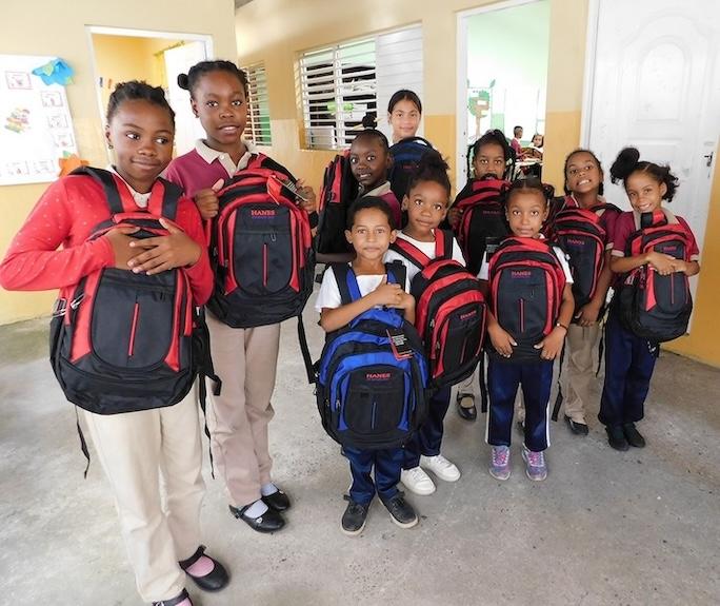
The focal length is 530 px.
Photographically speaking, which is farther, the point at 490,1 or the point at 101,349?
the point at 490,1

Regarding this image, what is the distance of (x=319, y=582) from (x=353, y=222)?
3.75 ft

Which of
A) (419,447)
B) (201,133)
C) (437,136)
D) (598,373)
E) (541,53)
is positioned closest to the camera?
(419,447)

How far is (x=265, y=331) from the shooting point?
1713mm

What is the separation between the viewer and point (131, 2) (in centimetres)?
429

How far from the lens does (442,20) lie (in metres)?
4.39

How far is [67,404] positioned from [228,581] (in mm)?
1736

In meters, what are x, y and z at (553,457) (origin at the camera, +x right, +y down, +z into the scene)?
(0.82, 0.66, 2.25)

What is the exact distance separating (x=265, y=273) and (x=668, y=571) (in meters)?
1.56

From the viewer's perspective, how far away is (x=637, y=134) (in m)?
3.18

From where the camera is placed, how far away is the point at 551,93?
3609 mm

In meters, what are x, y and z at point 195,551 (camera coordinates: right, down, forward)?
(-0.51, 0.77, 1.64)

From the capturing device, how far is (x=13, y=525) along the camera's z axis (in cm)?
200

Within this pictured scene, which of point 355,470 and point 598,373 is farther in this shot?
point 598,373

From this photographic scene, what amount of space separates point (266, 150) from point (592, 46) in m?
5.74

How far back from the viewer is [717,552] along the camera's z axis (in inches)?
67.8

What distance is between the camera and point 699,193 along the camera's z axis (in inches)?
116

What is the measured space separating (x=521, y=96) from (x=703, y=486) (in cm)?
799

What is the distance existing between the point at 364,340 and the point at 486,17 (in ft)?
25.3

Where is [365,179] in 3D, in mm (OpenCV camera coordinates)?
(21, -452, 1935)

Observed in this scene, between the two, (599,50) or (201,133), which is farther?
(201,133)

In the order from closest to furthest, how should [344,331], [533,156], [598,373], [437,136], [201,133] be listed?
[344,331], [598,373], [437,136], [201,133], [533,156]

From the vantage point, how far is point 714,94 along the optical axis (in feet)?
9.17
